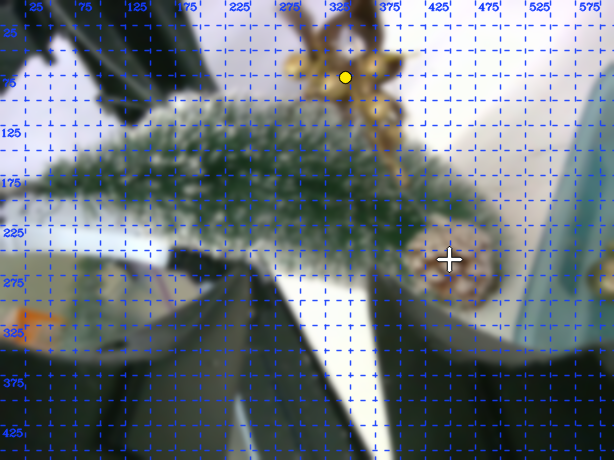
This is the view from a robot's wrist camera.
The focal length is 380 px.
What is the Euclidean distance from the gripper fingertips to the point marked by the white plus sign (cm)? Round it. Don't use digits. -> Fourteen centimetres
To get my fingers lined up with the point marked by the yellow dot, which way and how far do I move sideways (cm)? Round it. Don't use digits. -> Right two centimetres
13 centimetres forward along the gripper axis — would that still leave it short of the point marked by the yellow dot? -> No
